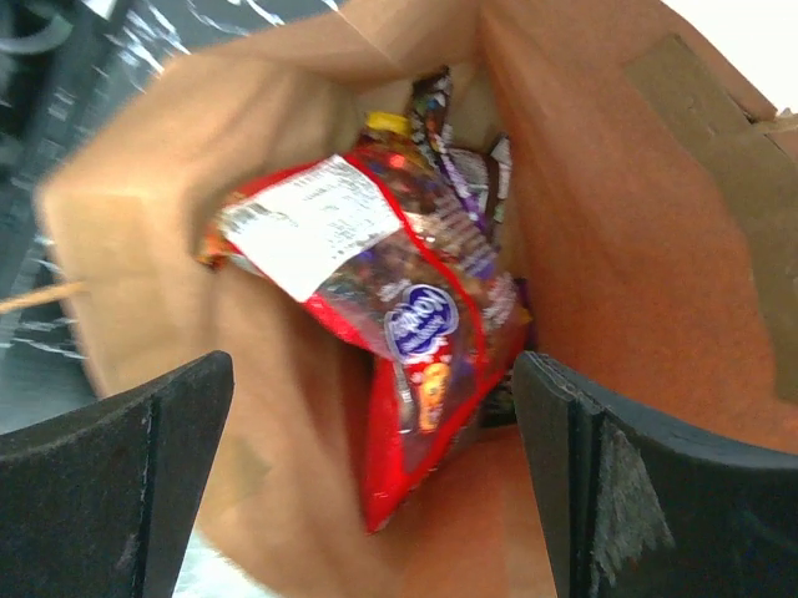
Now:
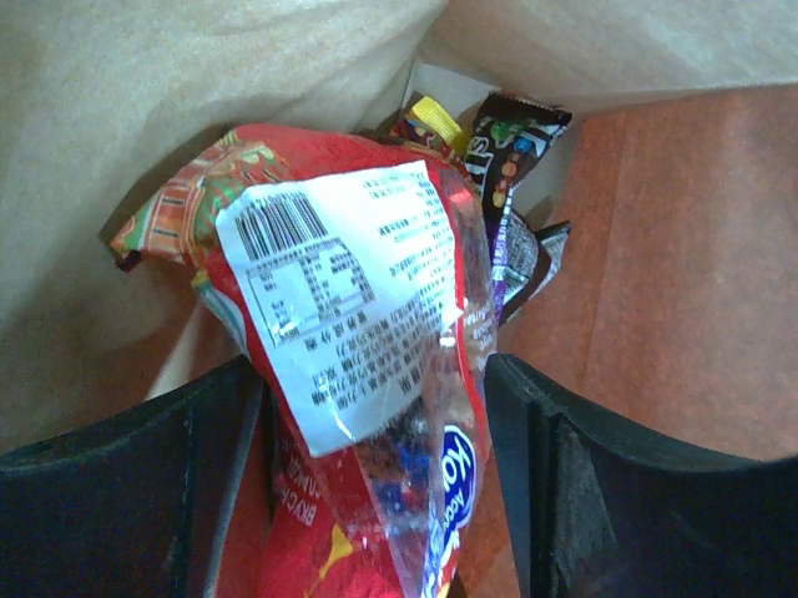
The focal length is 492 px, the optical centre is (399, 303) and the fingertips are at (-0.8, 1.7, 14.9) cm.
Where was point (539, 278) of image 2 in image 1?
[495, 179]
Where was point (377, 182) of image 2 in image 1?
[302, 180]
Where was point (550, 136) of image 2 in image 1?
[442, 89]
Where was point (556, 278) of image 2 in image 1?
[517, 172]
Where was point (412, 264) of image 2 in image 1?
[332, 207]
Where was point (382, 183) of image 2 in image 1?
[306, 179]
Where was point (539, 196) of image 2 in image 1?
[482, 126]
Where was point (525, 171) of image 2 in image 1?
[441, 120]
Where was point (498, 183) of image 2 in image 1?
[431, 137]
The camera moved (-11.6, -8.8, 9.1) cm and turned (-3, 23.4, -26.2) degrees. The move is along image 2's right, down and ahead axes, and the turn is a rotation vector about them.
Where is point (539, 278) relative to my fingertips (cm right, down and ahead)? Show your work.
Match in image 1: (495, 179)
Lens distortion: small
Without the rotation = (495, 179) rotated by (3, -23.4, 26.2) degrees = (349, 164)
Disparity in x = 349 − 539 = -190 px
Pixels from centre = 349 − 399 = -50 px
Depth = (focal length × move right − pixels from centre × move ahead) / disparity = (492 × (-11.6) − (-50) × 9.1) / (-190) = (-5707.2 − (-455)) / (-190) = -5252.2 / (-190) = 27.6 cm
Right of the camera = (x − centre x) × depth / focal length = (539 − 399) × 27.6 / 492 = 7.9 cm
Down from the camera = (y − centre y) × depth / focal length = (278 − 303) × 27.6 / 492 = -1.4 cm
Offset = (right, down, depth) − fingertips = (7.9, -1.4, 27.6) − (-0.8, 1.7, 14.9) = (8.7, -3.1, 12.7) cm
Between the fingers? no
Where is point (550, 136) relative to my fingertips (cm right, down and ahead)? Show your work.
Match in image 1: (442, 89)
Lens distortion: small
Without the rotation = (442, 89) rotated by (3, -23.4, 26.2) degrees = (344, 53)
Disparity in x = 344 − 550 = -206 px
Pixels from centre = 344 − 399 = -55 px
Depth = (focal length × move right − pixels from centre × move ahead) / disparity = (492 × (-11.6) − (-55) × 9.1) / (-206) = (-5707.2 − (-500.5)) / (-206) = -5206.7 / (-206) = 25.3 cm
Right of the camera = (x − centre x) × depth / focal length = (550 − 399) × 25.3 / 492 = 7.8 cm
Down from the camera = (y − centre y) × depth / focal length = (136 − 303) × 25.3 / 492 = -8.6 cm
Offset = (right, down, depth) − fingertips = (7.8, -8.6, 25.3) − (-0.8, 1.7, 14.9) = (8.6, -10.3, 10.4) cm
Between the fingers? no
